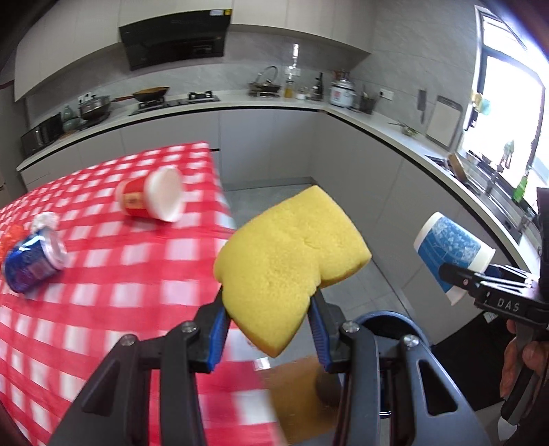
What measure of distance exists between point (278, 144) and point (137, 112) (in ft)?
3.888

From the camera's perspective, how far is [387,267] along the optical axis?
1218mm

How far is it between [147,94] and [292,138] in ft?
4.187

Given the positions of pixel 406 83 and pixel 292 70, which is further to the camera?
pixel 292 70

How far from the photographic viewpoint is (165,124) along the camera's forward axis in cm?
123.8

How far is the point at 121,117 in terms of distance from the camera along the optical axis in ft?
3.741

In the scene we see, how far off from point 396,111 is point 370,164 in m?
0.779

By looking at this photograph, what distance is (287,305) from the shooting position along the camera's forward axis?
0.097 metres

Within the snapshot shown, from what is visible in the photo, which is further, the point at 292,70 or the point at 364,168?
the point at 292,70

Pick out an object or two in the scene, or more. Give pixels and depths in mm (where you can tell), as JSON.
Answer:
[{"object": "yellow sponge", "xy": [292, 264], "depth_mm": 107}, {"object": "red paper cup", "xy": [148, 199], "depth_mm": 219}, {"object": "white crumpled scrap", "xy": [45, 220]}, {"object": "red checked table", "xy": [103, 274], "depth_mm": 186}, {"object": "blue can", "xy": [31, 261]}]

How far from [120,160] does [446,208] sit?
126.1 cm

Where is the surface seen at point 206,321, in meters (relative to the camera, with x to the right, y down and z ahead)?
(-0.026, 0.037, 0.082)

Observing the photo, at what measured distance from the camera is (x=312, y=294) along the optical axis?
104 millimetres

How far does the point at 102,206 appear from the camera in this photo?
278 millimetres

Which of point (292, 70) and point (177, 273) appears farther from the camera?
point (292, 70)

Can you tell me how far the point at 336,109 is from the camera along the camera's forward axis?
142.2 cm

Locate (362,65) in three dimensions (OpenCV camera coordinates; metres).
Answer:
(0.963, -1.720, 1.471)

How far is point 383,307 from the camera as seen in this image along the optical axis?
1113 mm
